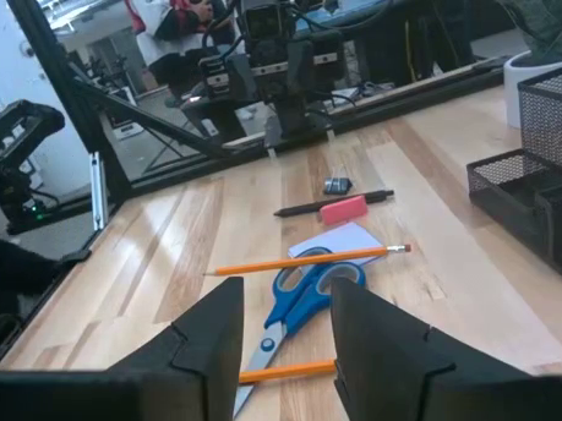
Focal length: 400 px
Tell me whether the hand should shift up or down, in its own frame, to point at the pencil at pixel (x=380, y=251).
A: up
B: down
B

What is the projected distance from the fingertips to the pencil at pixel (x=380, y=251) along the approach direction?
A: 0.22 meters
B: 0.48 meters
A

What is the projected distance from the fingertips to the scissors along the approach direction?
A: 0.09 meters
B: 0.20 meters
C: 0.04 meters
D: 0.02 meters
B

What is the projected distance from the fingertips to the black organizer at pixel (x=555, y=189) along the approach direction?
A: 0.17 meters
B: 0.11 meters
A

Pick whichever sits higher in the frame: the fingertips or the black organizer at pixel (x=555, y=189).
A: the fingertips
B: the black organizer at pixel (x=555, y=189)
B

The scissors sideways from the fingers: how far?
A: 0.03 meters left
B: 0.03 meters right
B

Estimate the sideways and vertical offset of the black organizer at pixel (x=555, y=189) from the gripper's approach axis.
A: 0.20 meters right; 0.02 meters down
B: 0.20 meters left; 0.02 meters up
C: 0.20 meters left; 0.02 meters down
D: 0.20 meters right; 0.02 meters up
A

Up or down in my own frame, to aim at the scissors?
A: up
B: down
B

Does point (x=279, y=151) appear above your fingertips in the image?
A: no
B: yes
B

